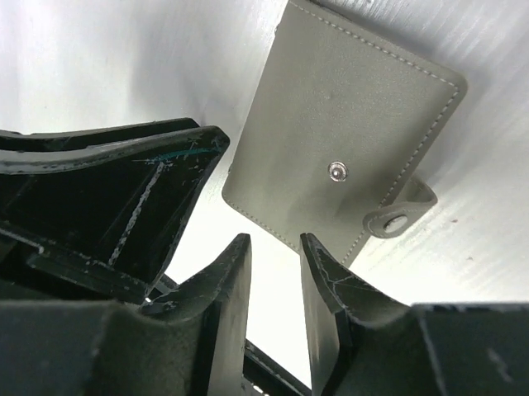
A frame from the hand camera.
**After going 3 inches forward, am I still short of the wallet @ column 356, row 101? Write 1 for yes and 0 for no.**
0

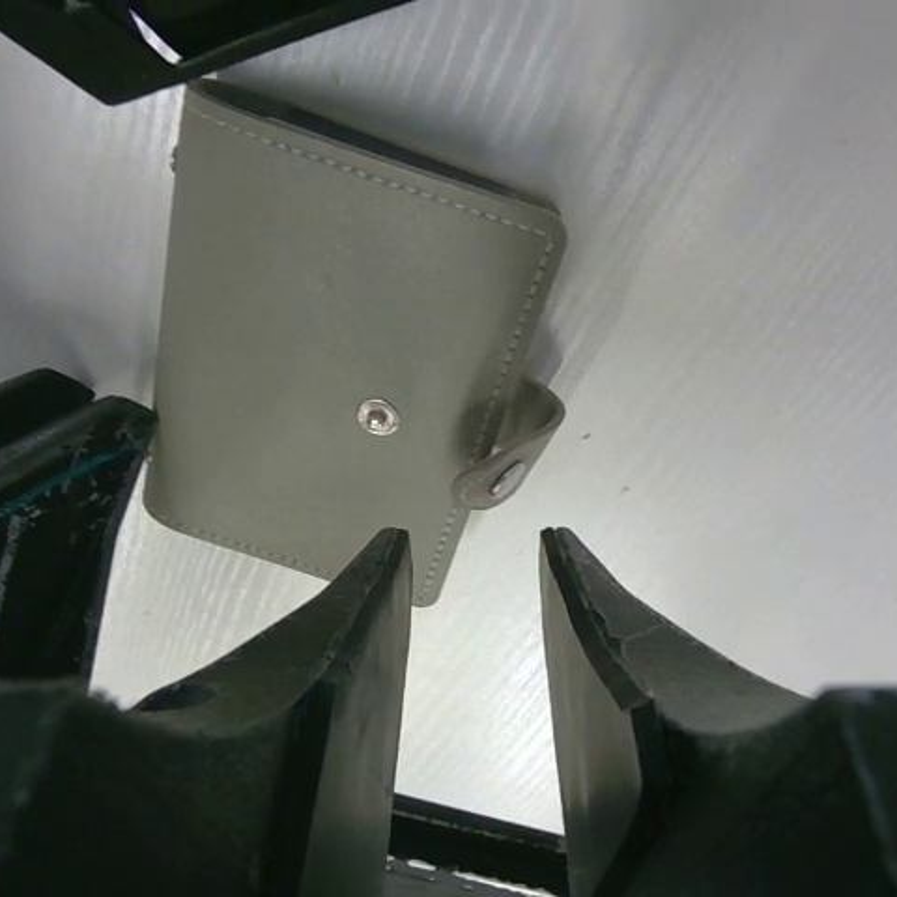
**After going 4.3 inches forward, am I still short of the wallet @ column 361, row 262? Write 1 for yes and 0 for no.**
0

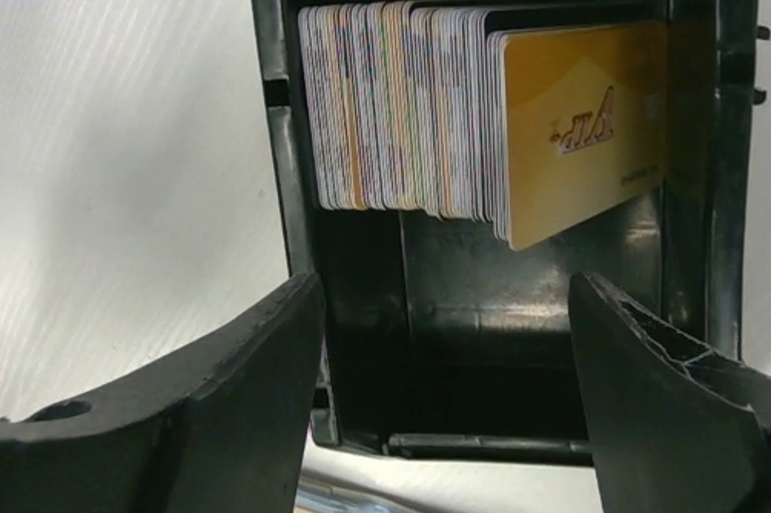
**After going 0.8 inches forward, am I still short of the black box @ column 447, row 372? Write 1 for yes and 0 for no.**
1

